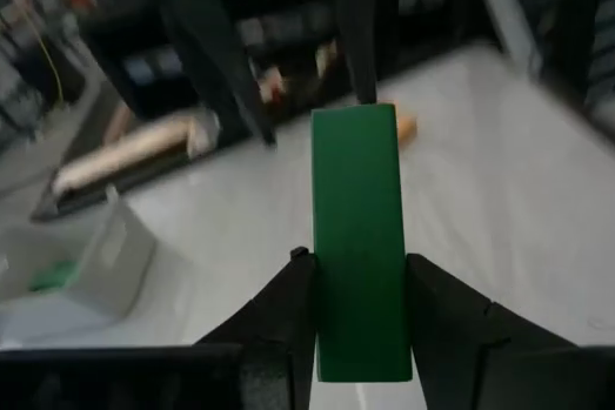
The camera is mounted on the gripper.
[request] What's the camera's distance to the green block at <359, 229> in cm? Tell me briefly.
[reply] Roughly 10.1 centimeters from the viewpoint.
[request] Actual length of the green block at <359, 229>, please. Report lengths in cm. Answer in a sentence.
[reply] That's around 7.3 centimeters.
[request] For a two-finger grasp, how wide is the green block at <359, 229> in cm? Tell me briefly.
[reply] Best guess: 2.3 centimeters.
